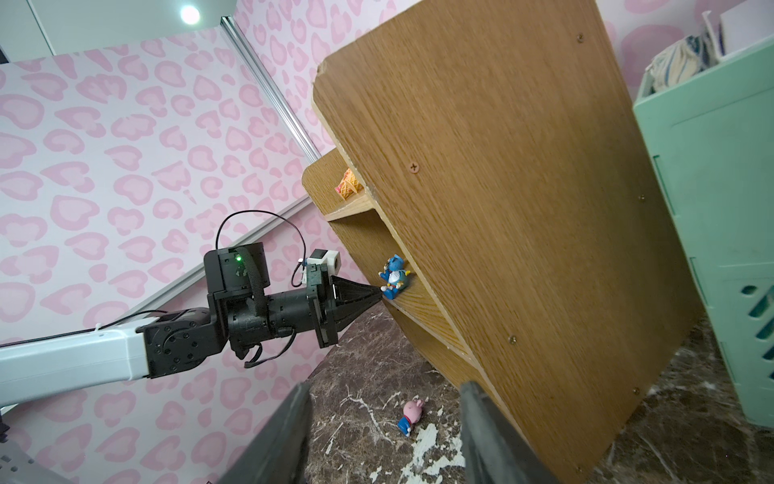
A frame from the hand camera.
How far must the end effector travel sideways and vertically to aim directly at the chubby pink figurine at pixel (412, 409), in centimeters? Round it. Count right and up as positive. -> 4, -31
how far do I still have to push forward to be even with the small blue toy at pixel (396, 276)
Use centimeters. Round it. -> 31
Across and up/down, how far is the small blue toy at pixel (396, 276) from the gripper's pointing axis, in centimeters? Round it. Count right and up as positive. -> 2, -15
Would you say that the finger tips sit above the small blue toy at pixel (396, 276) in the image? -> no
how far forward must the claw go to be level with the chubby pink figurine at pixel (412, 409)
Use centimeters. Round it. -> 21
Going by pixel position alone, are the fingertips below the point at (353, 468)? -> no
